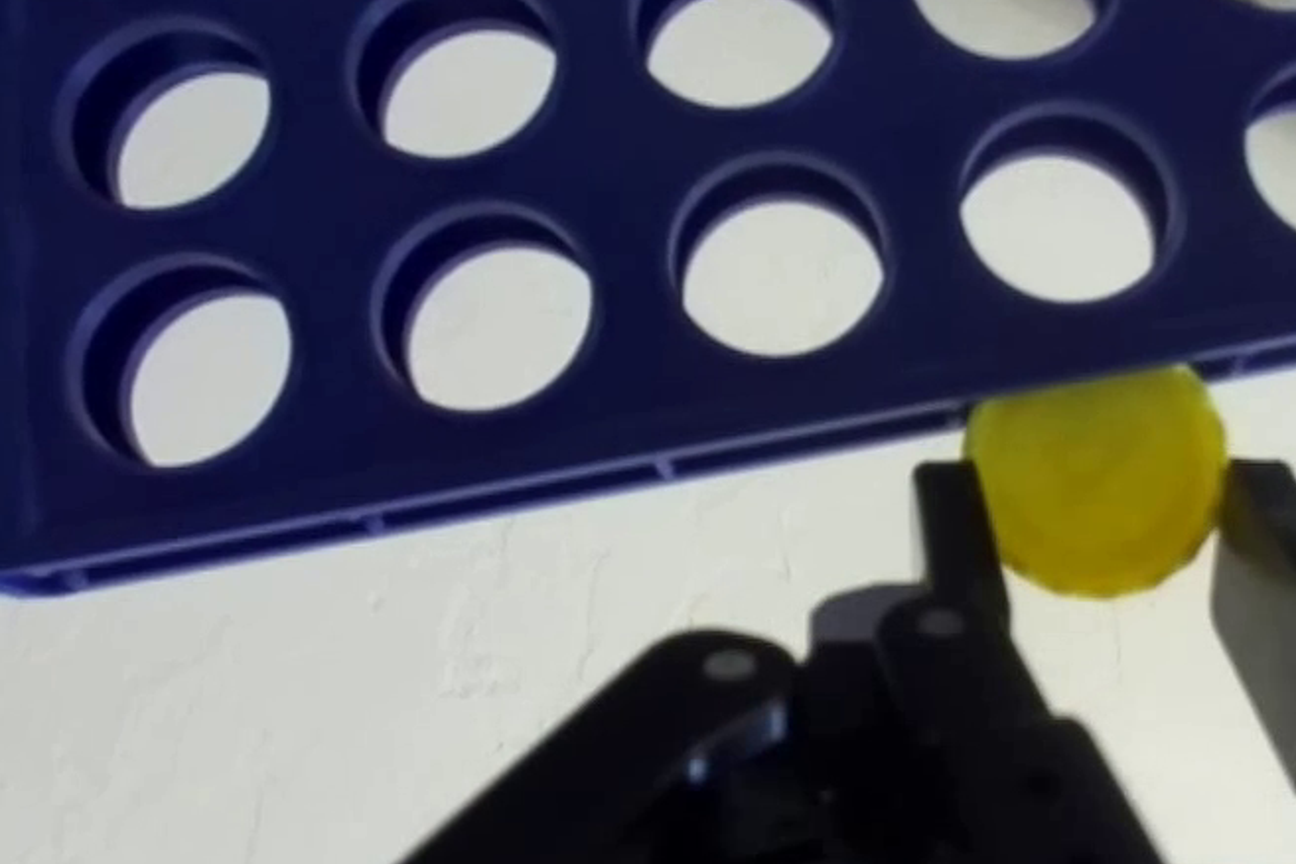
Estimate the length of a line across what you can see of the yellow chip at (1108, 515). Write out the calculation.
True span ≈ 2.4 cm
Endpoints: (1083, 384), (1124, 593)
Span in the image = √((1124 − 1083)² + (593 − 384)²) = 213 px
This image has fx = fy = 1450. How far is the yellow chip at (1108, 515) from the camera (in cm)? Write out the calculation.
Distance from the camera = focal length × true span / span in the image = 1450 × 2.4 / 213 = 16.3 cm
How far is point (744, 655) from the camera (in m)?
0.119
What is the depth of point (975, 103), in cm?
17.4
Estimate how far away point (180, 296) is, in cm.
17.7
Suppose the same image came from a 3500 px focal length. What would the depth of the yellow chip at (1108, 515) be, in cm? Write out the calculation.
Distance from the camera = focal length × true span / span in the image = 3500 × 2.4 / 213 = 39.4 cm
